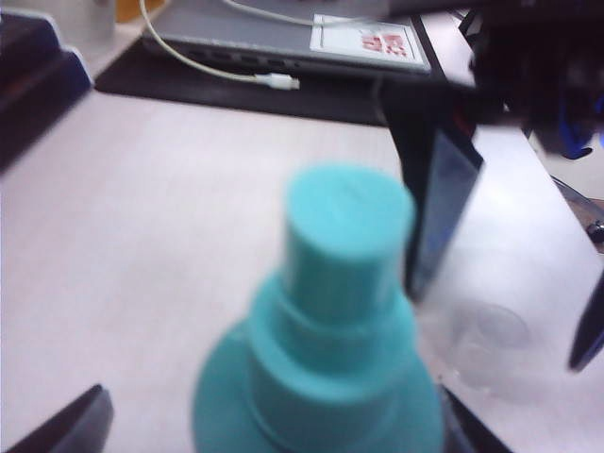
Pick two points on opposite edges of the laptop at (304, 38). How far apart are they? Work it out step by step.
True span ≈ 20.6 cm
Opposite edges: (162, 38), (419, 38)
Span in pixels = 419 − 162 = 257 px
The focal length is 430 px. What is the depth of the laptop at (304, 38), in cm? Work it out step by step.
Depth = focal length × true span / span in pixels = 430 × 20.6 / 257 = 34.5 cm
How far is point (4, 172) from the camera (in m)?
0.226
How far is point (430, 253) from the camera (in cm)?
17.8
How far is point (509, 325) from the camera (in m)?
0.177
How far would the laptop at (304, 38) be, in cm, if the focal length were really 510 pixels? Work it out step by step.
Depth = focal length × true span / span in pixels = 510 × 20.6 / 257 = 40.9 cm
